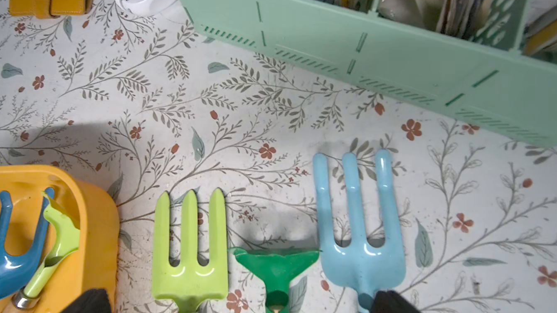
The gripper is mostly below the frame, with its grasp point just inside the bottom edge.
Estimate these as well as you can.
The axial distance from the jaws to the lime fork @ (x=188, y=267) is 12 cm.
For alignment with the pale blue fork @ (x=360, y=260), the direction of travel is right.
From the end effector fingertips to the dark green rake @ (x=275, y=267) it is 15 cm.
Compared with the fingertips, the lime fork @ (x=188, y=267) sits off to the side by 5 cm to the left.
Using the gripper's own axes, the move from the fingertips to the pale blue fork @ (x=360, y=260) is 9 cm to the right, 9 cm down and 10 cm forward.
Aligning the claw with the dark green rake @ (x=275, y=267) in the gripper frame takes 3 cm to the right and 11 cm down.
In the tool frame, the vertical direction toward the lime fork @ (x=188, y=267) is down.
